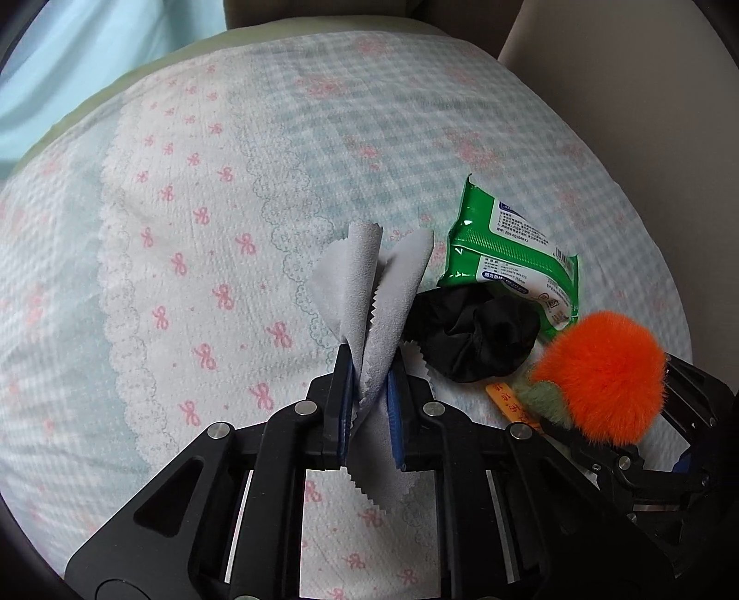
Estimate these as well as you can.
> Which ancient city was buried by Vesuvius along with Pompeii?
Herculaneum was also buried by the eruption of Vesuvius in AD 79.
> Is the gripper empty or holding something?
The gripper is holding a piece of cloth between its jaws.
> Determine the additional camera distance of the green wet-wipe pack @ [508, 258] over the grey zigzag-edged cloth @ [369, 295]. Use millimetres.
31 millimetres, approximately.
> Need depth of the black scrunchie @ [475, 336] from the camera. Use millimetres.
That's 131 millimetres.
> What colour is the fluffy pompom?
The fluffy pompom is bright orange.
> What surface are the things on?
A patterned fabric with pink bows and checks
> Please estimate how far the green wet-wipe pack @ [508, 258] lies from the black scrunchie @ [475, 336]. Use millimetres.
49 millimetres
